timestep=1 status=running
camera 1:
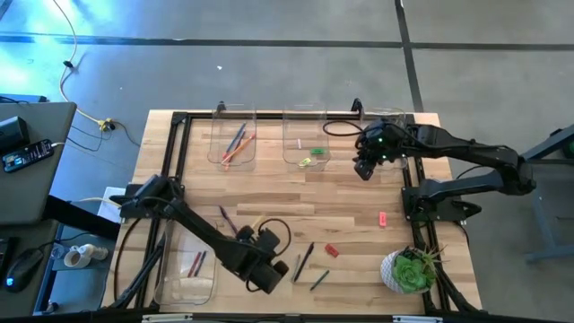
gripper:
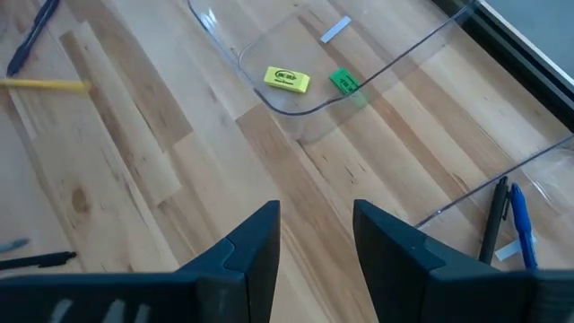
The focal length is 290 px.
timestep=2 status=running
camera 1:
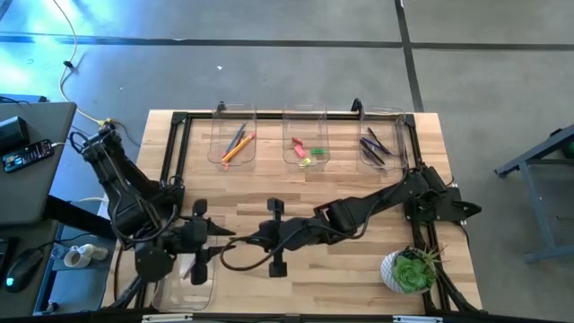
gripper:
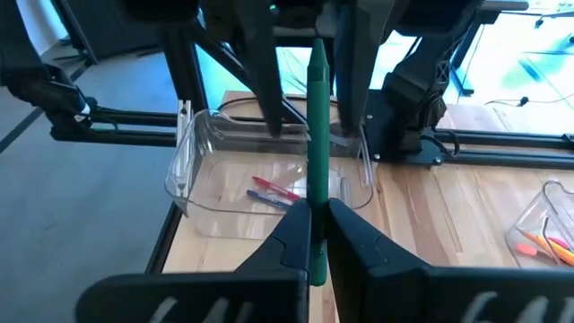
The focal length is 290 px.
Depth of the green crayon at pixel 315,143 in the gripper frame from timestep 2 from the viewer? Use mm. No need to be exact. about 100 millimetres
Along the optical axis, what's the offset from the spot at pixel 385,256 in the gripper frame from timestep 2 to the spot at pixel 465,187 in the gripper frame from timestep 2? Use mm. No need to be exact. about 424 millimetres
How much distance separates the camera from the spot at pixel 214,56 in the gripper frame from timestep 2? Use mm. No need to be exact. about 396 millimetres
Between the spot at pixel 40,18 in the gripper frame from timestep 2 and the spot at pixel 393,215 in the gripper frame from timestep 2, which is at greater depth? the spot at pixel 40,18 in the gripper frame from timestep 2
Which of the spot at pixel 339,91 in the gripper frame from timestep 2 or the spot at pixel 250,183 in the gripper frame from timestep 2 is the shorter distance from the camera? the spot at pixel 339,91 in the gripper frame from timestep 2
